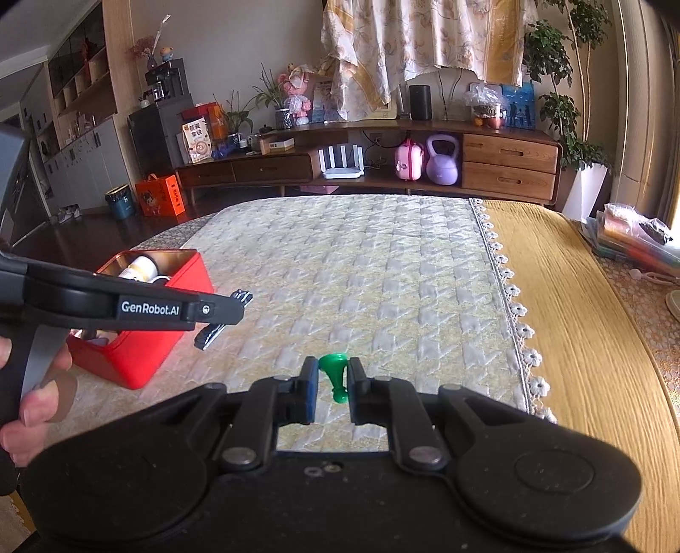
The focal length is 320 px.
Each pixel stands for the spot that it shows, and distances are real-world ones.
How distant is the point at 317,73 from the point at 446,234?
1.691m

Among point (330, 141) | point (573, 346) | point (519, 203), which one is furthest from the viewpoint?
point (330, 141)

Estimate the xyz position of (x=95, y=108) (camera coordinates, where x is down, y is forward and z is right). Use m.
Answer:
(-1.955, 2.244, -2.568)

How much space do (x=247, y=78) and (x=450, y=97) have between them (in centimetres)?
135.6

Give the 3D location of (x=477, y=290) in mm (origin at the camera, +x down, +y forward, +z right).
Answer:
(0, 341, 166)

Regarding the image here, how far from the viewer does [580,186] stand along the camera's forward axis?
116.3 centimetres

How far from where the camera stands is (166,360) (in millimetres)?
306

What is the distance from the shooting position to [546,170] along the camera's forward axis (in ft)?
3.990

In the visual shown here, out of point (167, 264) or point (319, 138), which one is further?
point (319, 138)

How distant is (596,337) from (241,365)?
1.229ft

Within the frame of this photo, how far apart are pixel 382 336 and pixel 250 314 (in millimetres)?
151

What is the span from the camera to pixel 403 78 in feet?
4.525

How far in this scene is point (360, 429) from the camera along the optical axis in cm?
22.6

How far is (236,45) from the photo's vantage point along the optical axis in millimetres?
1651

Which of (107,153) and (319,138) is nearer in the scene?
(319,138)

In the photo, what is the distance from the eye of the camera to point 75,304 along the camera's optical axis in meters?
0.086

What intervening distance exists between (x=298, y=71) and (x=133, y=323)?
6.645 feet

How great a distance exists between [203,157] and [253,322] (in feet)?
7.192

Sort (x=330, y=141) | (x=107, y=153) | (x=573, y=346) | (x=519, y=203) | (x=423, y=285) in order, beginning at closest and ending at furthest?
(x=573, y=346) < (x=423, y=285) < (x=519, y=203) < (x=330, y=141) < (x=107, y=153)

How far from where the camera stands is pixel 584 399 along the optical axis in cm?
20.1

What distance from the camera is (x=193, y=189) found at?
2.200 m

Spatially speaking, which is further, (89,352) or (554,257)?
(554,257)

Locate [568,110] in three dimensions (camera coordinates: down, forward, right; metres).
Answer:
(-0.914, 1.078, 1.191)
